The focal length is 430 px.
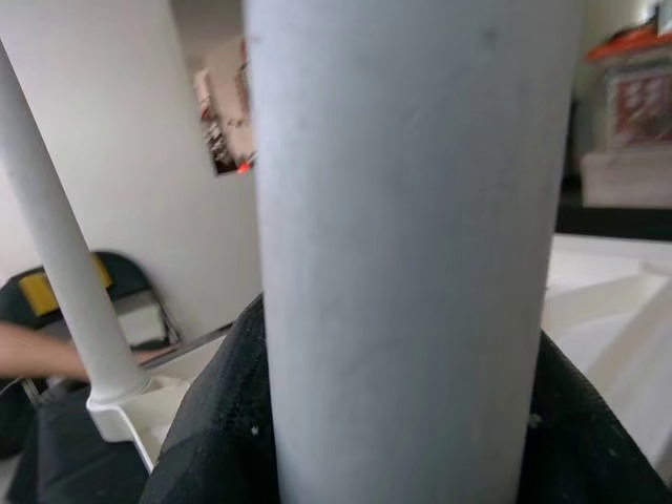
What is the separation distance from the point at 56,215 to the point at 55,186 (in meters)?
0.03

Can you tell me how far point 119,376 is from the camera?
14.15 inches

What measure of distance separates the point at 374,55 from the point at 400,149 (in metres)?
0.01

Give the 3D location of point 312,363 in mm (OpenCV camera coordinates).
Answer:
(-3, 15, 54)

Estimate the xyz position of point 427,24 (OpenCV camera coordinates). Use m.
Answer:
(0.010, -0.025, 0.047)

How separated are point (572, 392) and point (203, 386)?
5.7cm

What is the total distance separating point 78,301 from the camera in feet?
1.14

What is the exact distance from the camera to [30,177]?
12.87 inches

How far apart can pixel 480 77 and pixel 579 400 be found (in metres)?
0.05

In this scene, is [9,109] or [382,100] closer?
[382,100]

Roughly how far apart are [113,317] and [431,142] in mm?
401

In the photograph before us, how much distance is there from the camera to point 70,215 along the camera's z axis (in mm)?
360

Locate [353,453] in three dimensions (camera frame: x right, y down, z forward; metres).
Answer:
(0.002, 0.026, 0.054)

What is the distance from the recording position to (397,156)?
5.1 centimetres

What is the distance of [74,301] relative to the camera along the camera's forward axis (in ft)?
1.13

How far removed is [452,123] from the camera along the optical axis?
50 mm

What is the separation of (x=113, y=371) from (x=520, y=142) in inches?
15.41

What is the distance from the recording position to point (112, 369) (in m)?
0.36

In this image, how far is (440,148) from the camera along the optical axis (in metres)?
0.05

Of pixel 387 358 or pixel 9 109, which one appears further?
pixel 9 109

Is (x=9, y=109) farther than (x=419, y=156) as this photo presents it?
Yes
